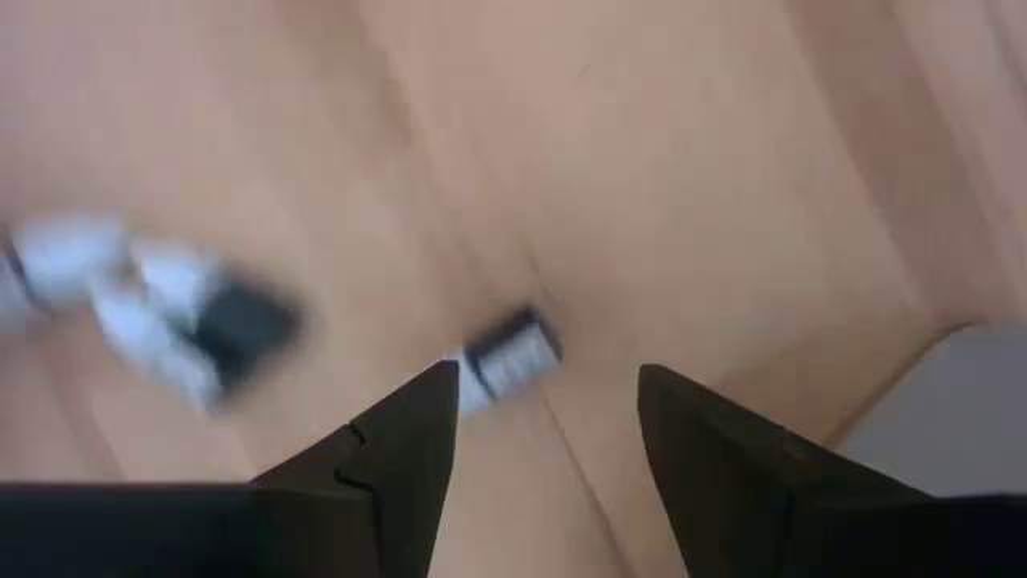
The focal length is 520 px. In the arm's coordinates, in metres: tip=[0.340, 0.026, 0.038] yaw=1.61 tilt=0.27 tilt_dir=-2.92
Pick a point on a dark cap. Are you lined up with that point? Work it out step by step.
Dark cap: at (509, 354)
Going straight down, the gripper lands at: (553, 345)
Error right in the picture ≈ -0.012 m
Error up in the picture ≈ -0.002 m
Picture right, in the arm's axes = (cos(yaw), sin(yaw)) = (cos(1.61), sin(1.61)) = (-0.039, 0.999)
Picture up, in the arm's axes = (-sin(yaw), cos(yaw)) = (-0.999, -0.039)
Move = error right * picture right + error up * picture up = -0.012 * (-0.039, 0.999) + (-0.002) * (-0.999, -0.039) = (0.002, -0.012) m
New position = tip + move = (0.340, 0.026) + (0.002, -0.012) = (0.342, 0.014) m
Distance to move = sqrt(0.002^2 + (-0.012)^2) = 0.012 m
Lined up (within 0.02 m)? 0.012 < 0.02, so yes
